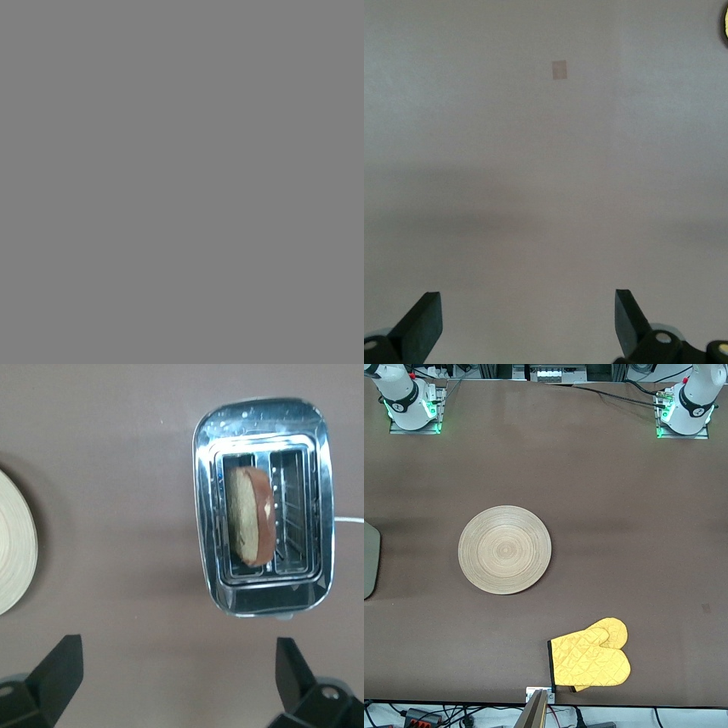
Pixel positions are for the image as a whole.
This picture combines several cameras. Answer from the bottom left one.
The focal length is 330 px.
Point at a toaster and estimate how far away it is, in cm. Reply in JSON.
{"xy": [264, 422], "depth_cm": 35.2}
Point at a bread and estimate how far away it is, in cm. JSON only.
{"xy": [249, 515], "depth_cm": 33.6}
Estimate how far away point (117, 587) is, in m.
0.58
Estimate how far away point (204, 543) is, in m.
0.38
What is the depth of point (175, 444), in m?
0.54
